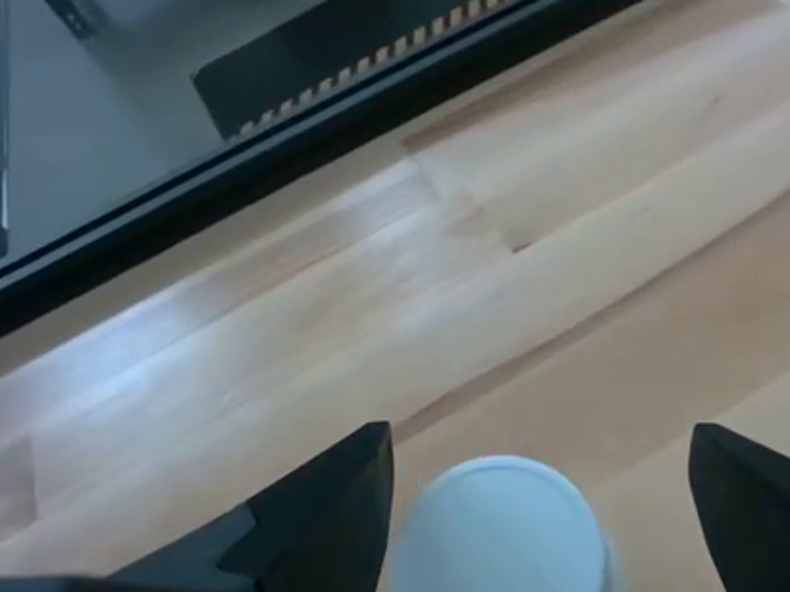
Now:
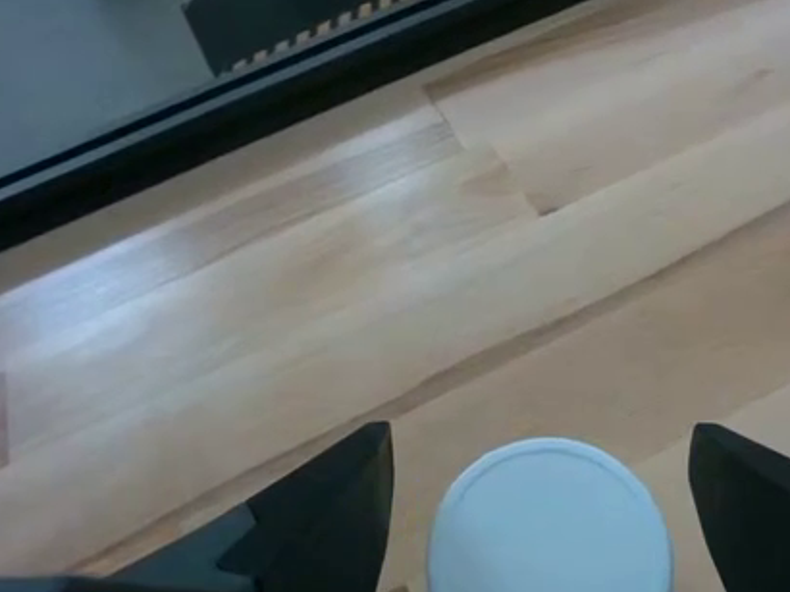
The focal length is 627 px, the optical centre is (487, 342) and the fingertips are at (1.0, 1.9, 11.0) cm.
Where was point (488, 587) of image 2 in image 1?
out of view
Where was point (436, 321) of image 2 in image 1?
[424, 357]
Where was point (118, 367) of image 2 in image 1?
[137, 421]
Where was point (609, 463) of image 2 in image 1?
[558, 480]
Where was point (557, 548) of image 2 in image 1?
[503, 554]
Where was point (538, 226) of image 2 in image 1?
[514, 261]
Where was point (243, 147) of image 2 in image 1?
[244, 208]
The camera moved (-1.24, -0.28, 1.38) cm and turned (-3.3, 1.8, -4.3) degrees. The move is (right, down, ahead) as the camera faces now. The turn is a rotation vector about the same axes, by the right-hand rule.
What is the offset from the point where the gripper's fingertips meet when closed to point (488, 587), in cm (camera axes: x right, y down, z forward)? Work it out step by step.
Same point in image 1: out of view, so can't triangulate
Depth ≈ 9.0 cm
Right of the camera = (x - centre x) * depth / focal length = (488 - 487) * 9.0 / 627 = 0.0 cm
Down from the camera = (y - centre y) * depth / focal length = (587 - 342) * 9.0 / 627 = 3.5 cm
Offset = (right, down, depth) - fingertips = (0.0, 3.5, 9.0) - (1.0, 1.9, 11.0) = (-1.0, 1.6, -2.0) cm
Between the fingers? yes
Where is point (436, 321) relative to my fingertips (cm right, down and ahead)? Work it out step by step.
Same point in image 1: (424, 357)
Lens distortion: small
Without the rotation = (424, 357) rotated by (3.3, -1.8, 4.3) degrees = (404, 315)
Disparity in x = 404 - 436 = -32 px
Pixels from centre = 404 - 487 = -83 px
Depth = (focal length * move right - pixels from centre * move ahead) / disparity = (627 * (-1.24) - (-83) * 1.38) / (-32) = (-777.48 - (-114.54)) / (-32) = -662.94 / (-32) = 20.7 cm
Right of the camera = (x - centre x) * depth / focal length = (436 - 487) * 20.7 / 627 = -1.7 cm
Down from the camera = (y - centre y) * depth / focal length = (321 - 342) * 20.7 / 627 = -0.7 cm
Offset = (right, down, depth) - fingertips = (-1.7, -0.7, 20.7) - (1.0, 1.9, 11.0) = (-2.7, -2.6, 9.7) cm
Between the fingers? no
